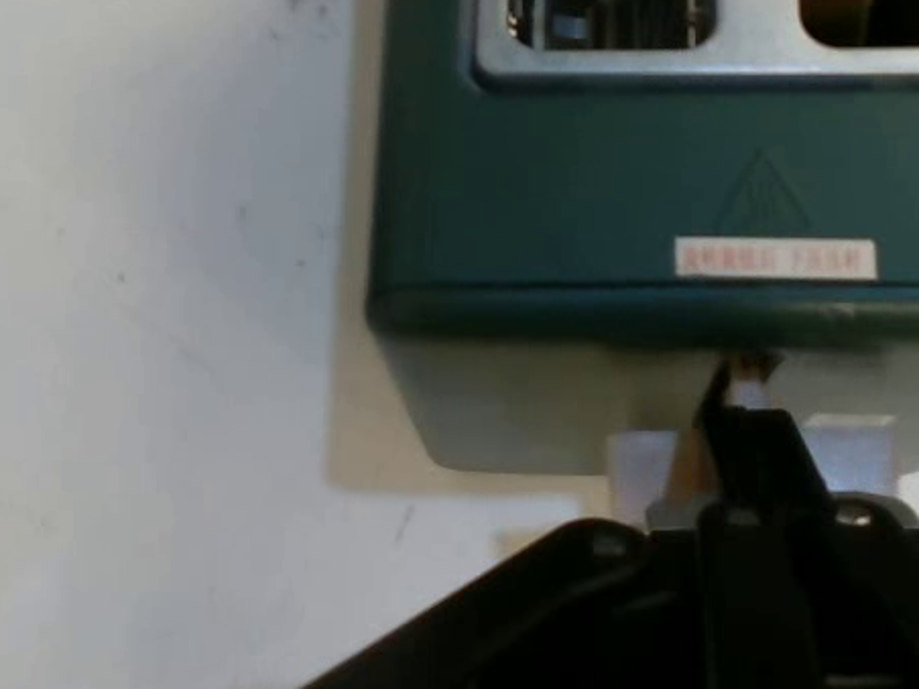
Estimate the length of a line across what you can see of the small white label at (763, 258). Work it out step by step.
True span ≈ 3.1 cm
Endpoints: (675, 257), (876, 261)
Span in pixels = √((876 - 675)² + (261 - 257)²) = 201 px
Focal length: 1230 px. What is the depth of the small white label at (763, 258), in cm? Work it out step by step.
Distance = focal length · true span / span in pixels = 1230 · 3.1 / 201 = 19.0 cm
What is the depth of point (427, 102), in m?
0.20
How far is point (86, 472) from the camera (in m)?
0.35
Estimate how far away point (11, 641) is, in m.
0.33
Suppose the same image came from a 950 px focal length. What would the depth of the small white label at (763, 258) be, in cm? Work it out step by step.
Distance = focal length · true span / span in pixels = 950 · 3.1 / 201 = 14.7 cm
